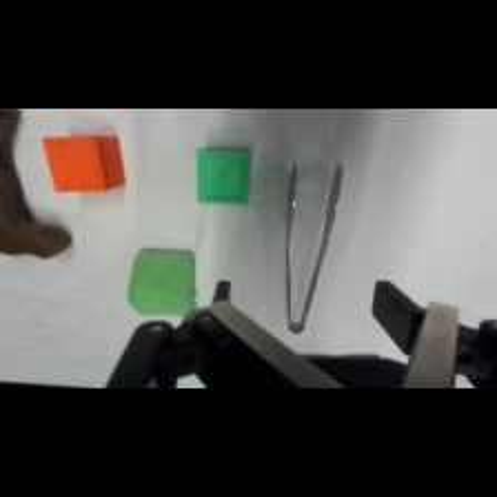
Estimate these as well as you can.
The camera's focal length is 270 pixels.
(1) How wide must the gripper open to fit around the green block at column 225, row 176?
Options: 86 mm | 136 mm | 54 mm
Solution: 54 mm
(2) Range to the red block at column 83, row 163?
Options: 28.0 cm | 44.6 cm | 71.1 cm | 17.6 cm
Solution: 28.0 cm
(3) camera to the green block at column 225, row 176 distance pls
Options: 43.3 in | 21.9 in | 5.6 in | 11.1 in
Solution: 11.1 in
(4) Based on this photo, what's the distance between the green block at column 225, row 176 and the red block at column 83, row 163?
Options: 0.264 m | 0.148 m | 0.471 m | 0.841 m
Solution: 0.148 m
